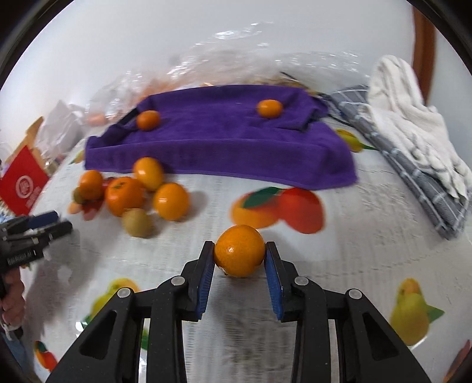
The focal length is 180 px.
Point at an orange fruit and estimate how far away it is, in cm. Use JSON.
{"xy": [171, 202], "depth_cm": 13.9}
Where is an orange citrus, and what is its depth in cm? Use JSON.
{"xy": [148, 171], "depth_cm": 16.8}
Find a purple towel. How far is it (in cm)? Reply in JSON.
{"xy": [212, 129], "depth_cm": 24.2}
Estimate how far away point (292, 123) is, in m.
0.226
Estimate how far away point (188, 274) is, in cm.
8.3
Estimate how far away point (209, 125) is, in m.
0.251
